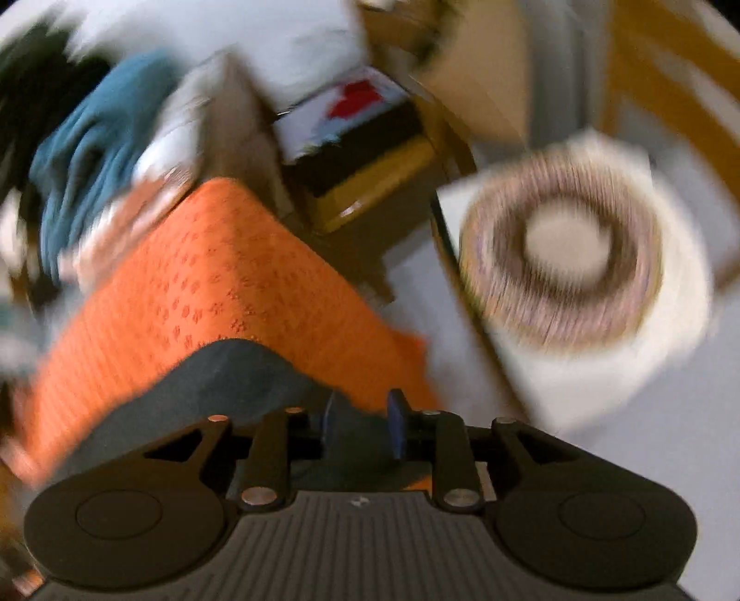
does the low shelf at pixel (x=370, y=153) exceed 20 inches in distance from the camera yes
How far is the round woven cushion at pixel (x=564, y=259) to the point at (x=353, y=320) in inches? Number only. 12.8
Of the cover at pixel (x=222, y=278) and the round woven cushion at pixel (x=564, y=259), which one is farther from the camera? round woven cushion
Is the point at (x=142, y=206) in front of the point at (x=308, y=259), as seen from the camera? yes
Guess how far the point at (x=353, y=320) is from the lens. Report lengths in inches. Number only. 17.6
